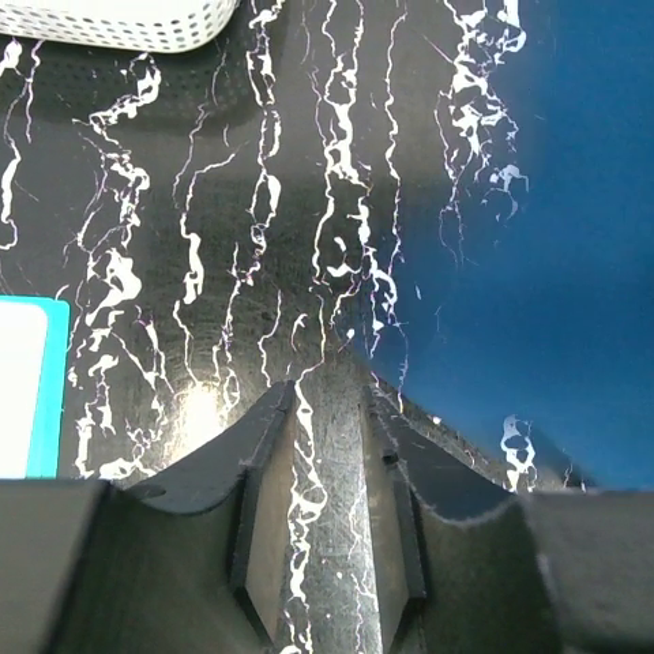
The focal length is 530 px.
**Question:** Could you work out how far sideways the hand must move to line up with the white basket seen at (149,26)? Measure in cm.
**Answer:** 12.2 centimetres to the left, roughly.

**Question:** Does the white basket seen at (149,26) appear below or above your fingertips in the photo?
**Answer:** The white basket seen at (149,26) appears above the fingertips in the photo.

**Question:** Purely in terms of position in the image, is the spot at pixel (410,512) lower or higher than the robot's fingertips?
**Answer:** The spot at pixel (410,512) is lower in the image.

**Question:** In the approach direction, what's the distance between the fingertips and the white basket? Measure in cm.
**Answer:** Approximately 29.6 centimetres.

